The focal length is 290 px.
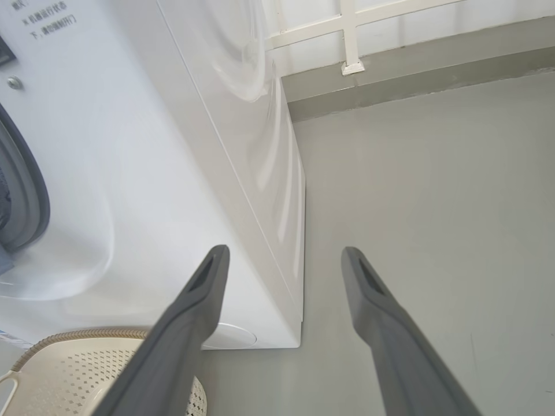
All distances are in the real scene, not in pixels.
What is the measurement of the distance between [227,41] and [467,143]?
613mm

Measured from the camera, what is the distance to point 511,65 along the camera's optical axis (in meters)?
0.77

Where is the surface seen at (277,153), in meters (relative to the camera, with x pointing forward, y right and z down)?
(0.433, 0.001, -0.081)

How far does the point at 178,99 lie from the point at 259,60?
260 millimetres

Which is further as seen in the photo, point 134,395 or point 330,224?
point 330,224

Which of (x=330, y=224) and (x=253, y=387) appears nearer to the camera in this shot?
(x=253, y=387)

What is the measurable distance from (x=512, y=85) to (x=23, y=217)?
1.08m

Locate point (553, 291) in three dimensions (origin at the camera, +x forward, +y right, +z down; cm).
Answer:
(38.4, 38.3, 11.6)

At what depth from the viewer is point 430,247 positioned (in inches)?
19.25

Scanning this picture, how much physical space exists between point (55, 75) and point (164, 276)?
7.93 inches

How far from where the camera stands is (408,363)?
2.50 inches

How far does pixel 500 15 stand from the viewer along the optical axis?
2.917ft

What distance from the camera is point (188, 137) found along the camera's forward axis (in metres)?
0.19

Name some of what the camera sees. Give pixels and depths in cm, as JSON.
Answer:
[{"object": "low grey skirting", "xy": [455, 52], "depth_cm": 85.3}]

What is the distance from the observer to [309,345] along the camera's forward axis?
429 mm

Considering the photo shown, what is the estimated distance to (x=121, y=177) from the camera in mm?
203

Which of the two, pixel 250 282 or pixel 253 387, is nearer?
pixel 250 282

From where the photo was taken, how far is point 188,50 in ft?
0.64
